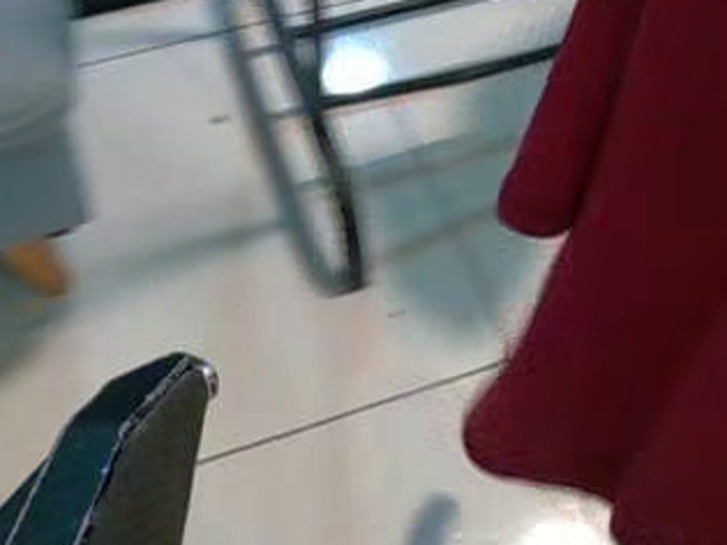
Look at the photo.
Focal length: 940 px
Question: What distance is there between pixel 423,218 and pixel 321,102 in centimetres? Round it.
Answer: 20 cm.

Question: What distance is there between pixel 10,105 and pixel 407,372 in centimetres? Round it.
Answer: 44 cm.

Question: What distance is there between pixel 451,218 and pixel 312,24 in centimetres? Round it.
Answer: 30 cm.

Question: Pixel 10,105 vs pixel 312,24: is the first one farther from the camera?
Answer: No.

